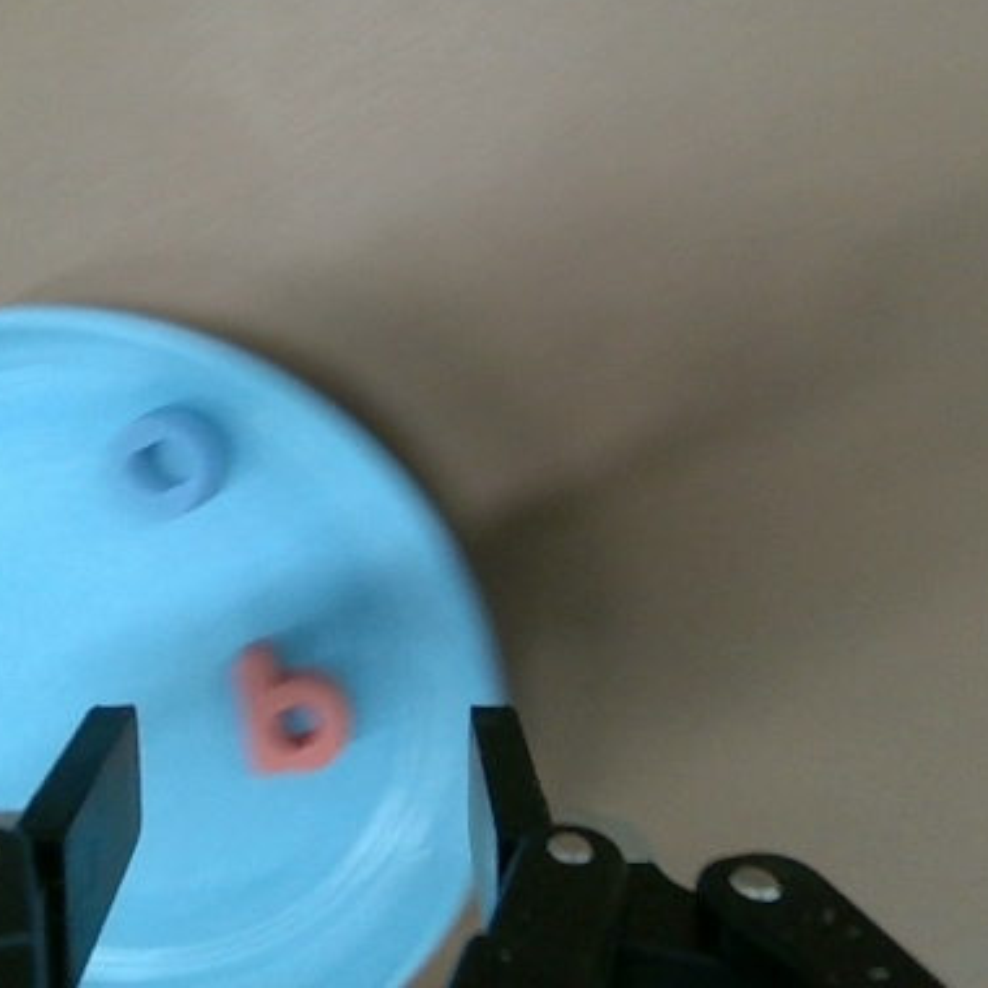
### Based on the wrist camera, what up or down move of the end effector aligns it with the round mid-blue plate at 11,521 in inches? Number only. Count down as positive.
-0.8

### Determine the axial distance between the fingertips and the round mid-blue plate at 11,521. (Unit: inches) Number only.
3.2

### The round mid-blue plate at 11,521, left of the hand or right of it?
left

